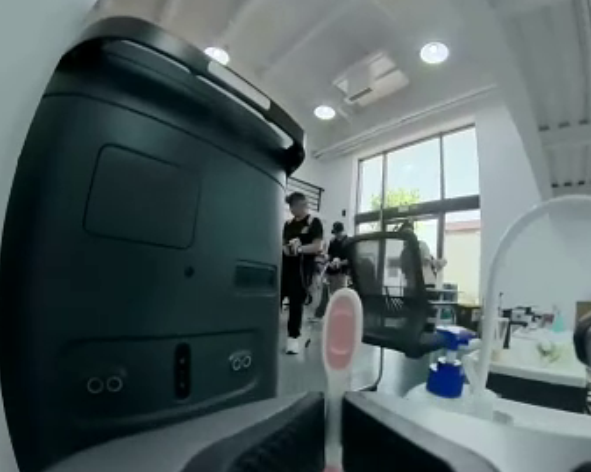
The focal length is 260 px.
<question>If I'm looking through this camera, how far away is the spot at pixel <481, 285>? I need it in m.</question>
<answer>Approx. 3.96 m</answer>
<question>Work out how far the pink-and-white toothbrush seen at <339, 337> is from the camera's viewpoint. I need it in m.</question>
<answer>Approx. 0.10 m</answer>
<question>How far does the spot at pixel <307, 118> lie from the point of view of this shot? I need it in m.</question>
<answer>Approx. 6.95 m</answer>
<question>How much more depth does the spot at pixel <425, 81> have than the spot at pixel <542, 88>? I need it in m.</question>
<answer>Approx. 3.37 m</answer>
